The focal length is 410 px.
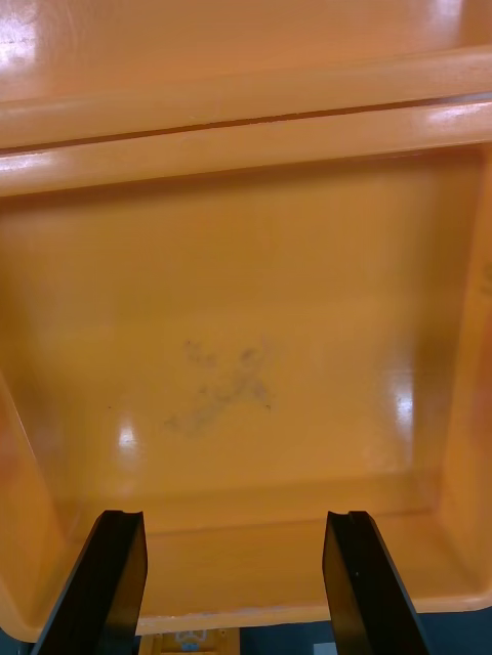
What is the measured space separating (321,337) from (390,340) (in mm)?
44

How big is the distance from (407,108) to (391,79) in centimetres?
1.2

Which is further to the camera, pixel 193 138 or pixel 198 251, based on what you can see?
pixel 198 251

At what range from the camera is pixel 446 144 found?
15.1 centimetres

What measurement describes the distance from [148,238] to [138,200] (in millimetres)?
21

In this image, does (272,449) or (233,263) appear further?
(272,449)

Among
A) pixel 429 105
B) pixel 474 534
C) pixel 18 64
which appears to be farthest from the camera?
pixel 474 534

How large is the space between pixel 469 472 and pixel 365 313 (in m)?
0.131

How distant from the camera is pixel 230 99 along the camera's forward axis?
0.144 meters

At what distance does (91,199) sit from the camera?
8.57 inches

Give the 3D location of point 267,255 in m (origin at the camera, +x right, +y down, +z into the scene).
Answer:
(0.017, -0.041, 0.232)

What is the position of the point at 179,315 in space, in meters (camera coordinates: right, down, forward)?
(-0.035, -0.007, 0.246)

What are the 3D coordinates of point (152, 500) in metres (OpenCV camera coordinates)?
(-0.065, 0.133, 0.307)

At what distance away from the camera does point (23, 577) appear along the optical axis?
0.266 metres

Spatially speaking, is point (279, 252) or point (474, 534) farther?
point (474, 534)

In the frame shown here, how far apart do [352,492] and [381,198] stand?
0.215 metres

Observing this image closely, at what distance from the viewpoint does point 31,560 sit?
27.7cm

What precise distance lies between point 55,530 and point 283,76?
337mm

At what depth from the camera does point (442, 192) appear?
0.722 ft

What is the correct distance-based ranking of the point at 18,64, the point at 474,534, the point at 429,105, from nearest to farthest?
the point at 429,105
the point at 18,64
the point at 474,534

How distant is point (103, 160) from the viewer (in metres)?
0.151

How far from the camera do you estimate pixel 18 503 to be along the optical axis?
270 mm

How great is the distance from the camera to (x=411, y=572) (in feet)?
0.906
